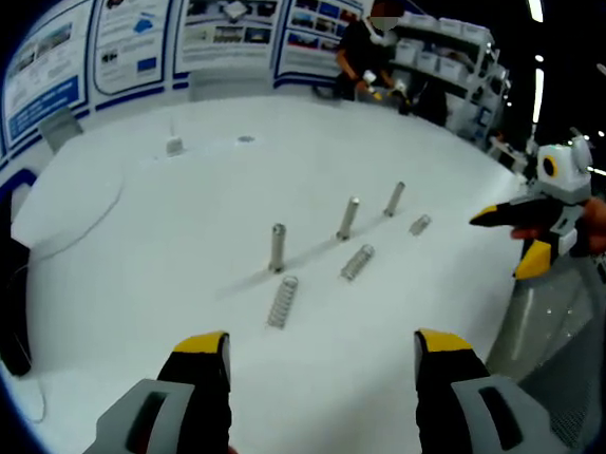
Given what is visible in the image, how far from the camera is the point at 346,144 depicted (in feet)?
1.816

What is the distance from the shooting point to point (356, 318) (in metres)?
0.200

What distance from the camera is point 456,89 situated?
167.9cm

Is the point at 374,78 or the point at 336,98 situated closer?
the point at 336,98

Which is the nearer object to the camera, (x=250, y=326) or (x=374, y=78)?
(x=250, y=326)

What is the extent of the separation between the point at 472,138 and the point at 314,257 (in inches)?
139.48

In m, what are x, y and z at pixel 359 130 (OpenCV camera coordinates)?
(0.186, -0.327, 0.690)

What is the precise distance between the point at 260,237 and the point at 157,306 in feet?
0.470

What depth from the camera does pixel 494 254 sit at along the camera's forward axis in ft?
0.991

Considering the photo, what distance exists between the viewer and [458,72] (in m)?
1.492

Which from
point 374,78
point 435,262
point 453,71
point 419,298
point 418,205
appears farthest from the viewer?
point 453,71

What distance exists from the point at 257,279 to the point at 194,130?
1.617 feet

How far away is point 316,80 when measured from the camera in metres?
2.167

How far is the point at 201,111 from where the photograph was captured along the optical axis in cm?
67.4

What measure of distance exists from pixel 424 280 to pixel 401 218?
4.86 inches

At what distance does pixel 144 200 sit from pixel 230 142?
25.0 centimetres

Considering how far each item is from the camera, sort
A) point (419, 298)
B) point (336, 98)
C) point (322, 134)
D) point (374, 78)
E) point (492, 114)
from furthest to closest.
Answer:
point (492, 114) > point (374, 78) > point (336, 98) > point (322, 134) > point (419, 298)

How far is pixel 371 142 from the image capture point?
2.001 feet

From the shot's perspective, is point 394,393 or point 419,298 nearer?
point 394,393

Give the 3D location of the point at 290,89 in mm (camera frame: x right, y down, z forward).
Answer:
(-154, -1494, 2107)

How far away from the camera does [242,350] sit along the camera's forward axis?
0.536 ft

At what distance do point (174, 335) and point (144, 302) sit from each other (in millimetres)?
51

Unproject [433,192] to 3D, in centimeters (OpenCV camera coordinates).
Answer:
(28.8, -7.8, 43.5)
